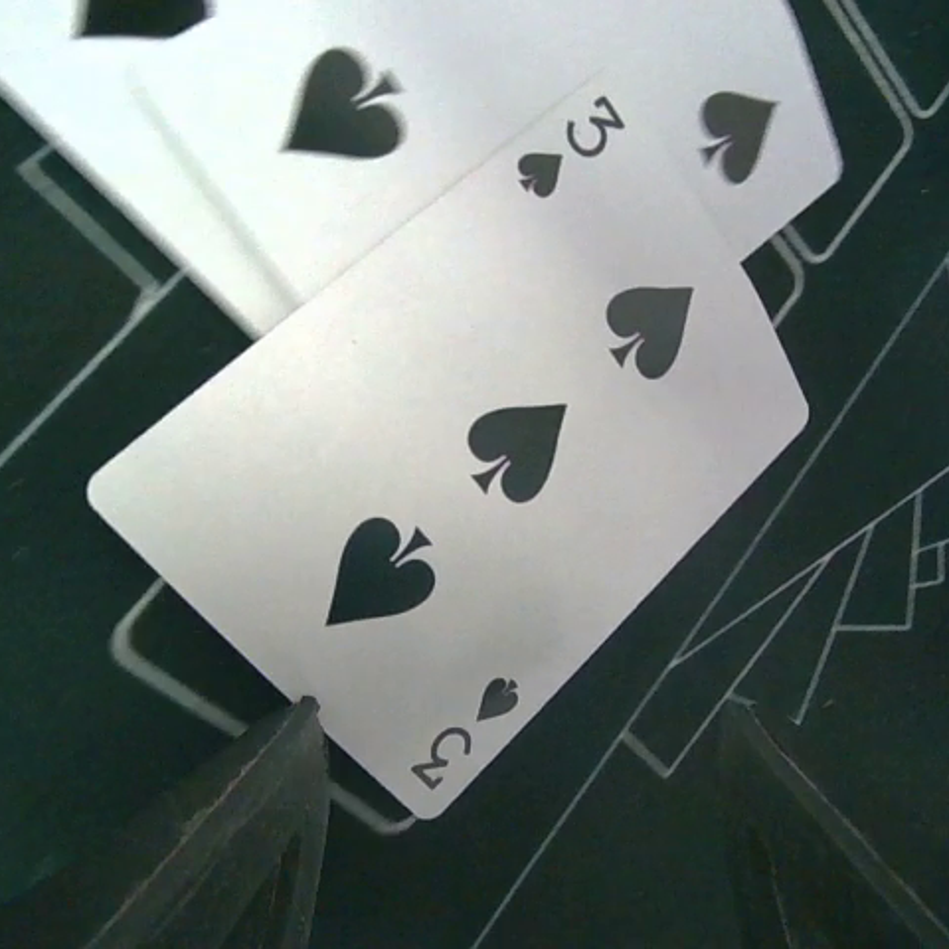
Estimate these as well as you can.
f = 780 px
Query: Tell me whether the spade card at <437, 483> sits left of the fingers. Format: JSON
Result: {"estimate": true}
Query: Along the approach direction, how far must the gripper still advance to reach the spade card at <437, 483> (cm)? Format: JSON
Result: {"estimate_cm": 1.7}
